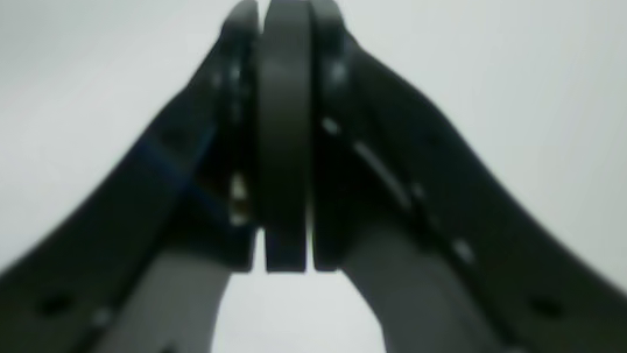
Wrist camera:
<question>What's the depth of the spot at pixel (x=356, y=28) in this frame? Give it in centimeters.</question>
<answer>30.3cm</answer>
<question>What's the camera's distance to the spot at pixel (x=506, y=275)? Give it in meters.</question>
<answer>0.062m</answer>
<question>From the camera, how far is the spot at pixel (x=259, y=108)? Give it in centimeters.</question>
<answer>9.1cm</answer>
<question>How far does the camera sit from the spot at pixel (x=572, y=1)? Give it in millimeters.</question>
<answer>321mm</answer>
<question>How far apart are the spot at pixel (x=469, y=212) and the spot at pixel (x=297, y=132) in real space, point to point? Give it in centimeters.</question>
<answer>3.1cm</answer>
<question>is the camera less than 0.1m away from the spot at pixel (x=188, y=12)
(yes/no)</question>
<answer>no</answer>
